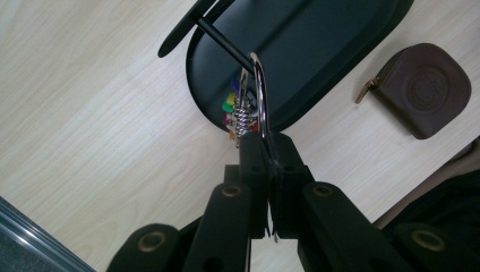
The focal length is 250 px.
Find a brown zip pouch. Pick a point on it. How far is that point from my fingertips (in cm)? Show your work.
Where the fingertips would meet: at (261, 152), depth ≈ 11.4 cm
Brown zip pouch: at (420, 85), depth ≈ 29.1 cm
Ahead = object depth - fingertip depth = 29.1 - 11.4 = 17.7 cm
Right of the fingertips ≈ 20.6 cm
Down from the fingertips ≈ -6.8 cm
Distance = √(ahead² + right² + down²) = √(17.7² + 20.6² + (-6.8)²) = 28.0 cm
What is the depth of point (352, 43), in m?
0.301
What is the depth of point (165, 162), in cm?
31.2
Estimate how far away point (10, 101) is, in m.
0.284
